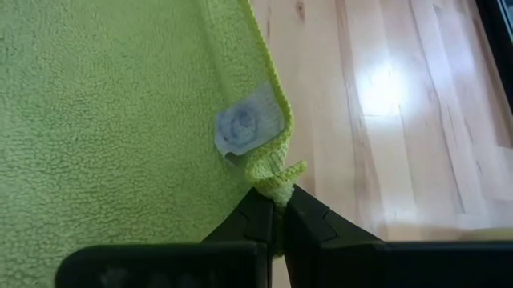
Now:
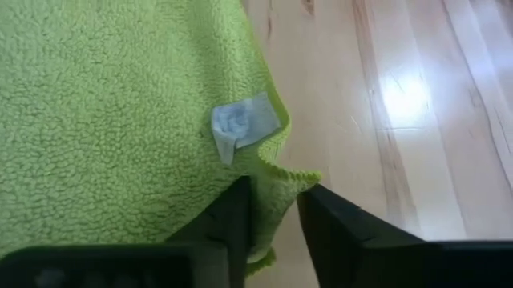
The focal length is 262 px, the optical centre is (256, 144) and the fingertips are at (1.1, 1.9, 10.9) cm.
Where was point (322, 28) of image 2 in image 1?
[311, 31]
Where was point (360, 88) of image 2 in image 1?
[339, 83]
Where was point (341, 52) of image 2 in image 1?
[325, 52]
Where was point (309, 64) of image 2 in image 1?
[300, 62]
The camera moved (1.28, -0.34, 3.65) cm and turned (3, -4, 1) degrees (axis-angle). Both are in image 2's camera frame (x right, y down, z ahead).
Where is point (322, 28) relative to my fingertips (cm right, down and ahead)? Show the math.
In image 1: (311, 31)
Lens distortion: small
Corrected for the turn = (311, 31) rotated by (-3, 4, -1) degrees = (327, 44)
Shift in y = 44 - 28 = 16 px
Pixels from centre = 44 - 144 = -100 px
Depth = (focal length · move down - pixels from centre · move ahead) / shift = (262 · (-0.34) - (-100) · 3.65) / 16 = (-89.08 - (-365)) / 16 = 275.92 / 16 = 17.2 cm
Right of the camera = (x - centre x) · depth / focal length = (322 - 256) · 17.2 / 262 = 4.3 cm
Down from the camera = (y - centre y) · depth / focal length = (28 - 144) · 17.2 / 262 = -7.6 cm
Offset = (right, down, depth) - fingertips = (4.3, -7.6, 17.2) - (1.1, 1.9, 10.9) = (3.2, -9.5, 6.3) cm
Between the fingers? no
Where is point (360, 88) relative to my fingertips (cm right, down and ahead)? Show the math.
In image 1: (339, 83)
Lens distortion: small
Corrected for the turn = (339, 83) rotated by (-3, 4, -1) degrees = (358, 94)
Shift in y = 94 - 88 = 6 px, too small to triangulate
Depth by eye ≈ 17.5 cm
Right of the camera = (x - centre x) · depth / focal length = (360 - 256) · 17.5 / 262 = 6.9 cm
Down from the camera = (y - centre y) · depth / focal length = (88 - 144) · 17.5 / 262 = -3.7 cm
Offset = (right, down, depth) - fingertips = (6.9, -3.7, 17.5) - (1.1, 1.9, 10.9) = (5.8, -5.6, 6.6) cm
Between the fingers? no
